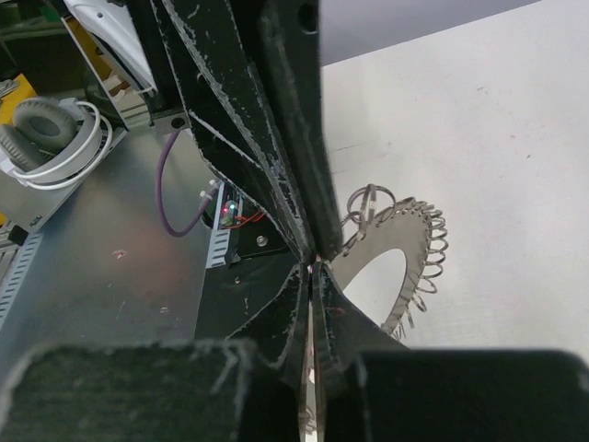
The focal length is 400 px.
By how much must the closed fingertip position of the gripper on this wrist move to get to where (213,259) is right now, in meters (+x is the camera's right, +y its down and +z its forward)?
(-0.109, 0.029, 0.359)

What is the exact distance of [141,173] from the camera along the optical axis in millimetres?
680

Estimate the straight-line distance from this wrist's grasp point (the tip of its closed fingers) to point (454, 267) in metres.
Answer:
0.283

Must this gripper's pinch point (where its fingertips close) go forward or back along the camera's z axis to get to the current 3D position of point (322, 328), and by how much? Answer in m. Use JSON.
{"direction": "back", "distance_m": 0.062}

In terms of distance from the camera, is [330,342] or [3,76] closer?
[330,342]

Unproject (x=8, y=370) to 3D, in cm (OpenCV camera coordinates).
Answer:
(-36.9, 19.4, 52.8)

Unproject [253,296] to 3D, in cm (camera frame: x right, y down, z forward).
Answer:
(-4.6, 8.5, 45.2)

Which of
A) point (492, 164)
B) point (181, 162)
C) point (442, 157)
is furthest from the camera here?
point (181, 162)

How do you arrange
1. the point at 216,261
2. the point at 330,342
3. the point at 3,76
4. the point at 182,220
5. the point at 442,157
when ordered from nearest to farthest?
the point at 330,342
the point at 442,157
the point at 216,261
the point at 182,220
the point at 3,76

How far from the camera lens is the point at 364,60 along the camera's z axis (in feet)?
2.075

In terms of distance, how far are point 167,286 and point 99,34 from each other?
300mm

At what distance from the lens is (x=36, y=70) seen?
0.824 metres

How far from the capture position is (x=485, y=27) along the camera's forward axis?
573 mm

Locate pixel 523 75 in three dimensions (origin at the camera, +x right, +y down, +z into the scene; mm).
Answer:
(295, -188, 495)

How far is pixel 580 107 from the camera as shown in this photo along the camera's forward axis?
1.431 ft

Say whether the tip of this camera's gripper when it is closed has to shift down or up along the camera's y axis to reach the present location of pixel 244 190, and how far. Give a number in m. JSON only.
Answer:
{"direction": "up", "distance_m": 0.033}

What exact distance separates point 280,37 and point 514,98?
44.9 cm

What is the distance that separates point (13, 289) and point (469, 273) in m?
0.651

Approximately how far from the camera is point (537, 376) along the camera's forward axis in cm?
3.0

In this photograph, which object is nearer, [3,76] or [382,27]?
[382,27]

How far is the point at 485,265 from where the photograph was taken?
1.231 feet

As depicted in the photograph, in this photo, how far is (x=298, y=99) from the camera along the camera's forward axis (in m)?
0.142

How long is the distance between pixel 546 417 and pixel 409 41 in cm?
68.2

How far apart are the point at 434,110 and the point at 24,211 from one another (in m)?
0.681

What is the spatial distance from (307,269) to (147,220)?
1.688 ft

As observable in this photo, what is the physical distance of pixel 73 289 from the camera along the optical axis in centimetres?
57.4

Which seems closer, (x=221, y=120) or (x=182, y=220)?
(x=221, y=120)
